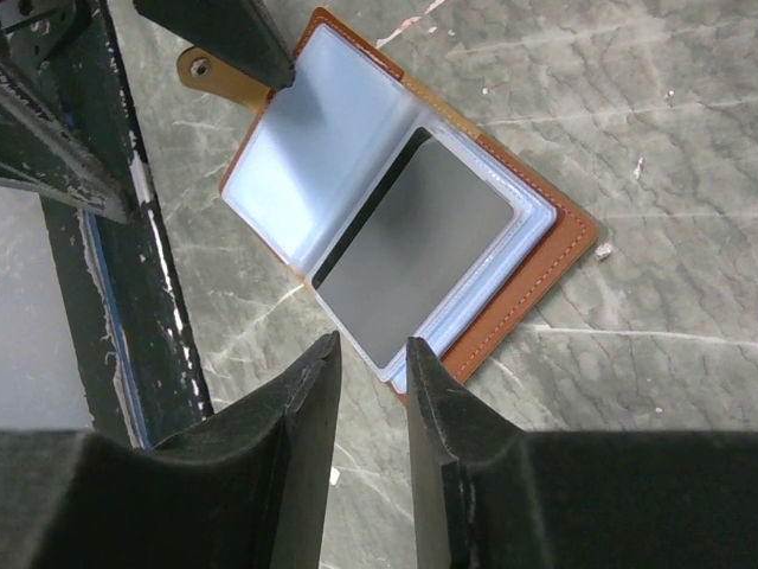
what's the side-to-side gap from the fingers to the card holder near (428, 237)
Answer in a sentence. Seen from the wrist camera, the card holder near (428, 237) is offset from the fingertips by 2.0 cm right.
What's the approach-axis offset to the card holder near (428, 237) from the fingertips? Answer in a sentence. The approach depth from the fingertips to the card holder near (428, 237) is about 6.0 cm.
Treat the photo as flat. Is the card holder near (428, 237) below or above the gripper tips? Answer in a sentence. In the photo, the card holder near (428, 237) is above the gripper tips.
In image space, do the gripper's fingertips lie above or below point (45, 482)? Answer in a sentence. The gripper's fingertips appear above point (45, 482) in the image.
